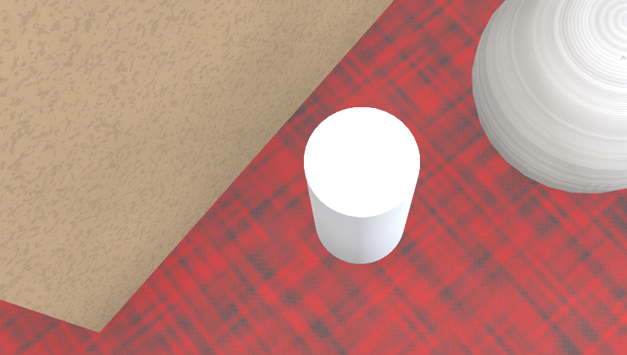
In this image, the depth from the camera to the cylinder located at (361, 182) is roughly 203 mm.
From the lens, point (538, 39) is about 213 mm away.
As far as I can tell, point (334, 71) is 284 mm from the camera.
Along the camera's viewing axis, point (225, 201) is 271 mm out.
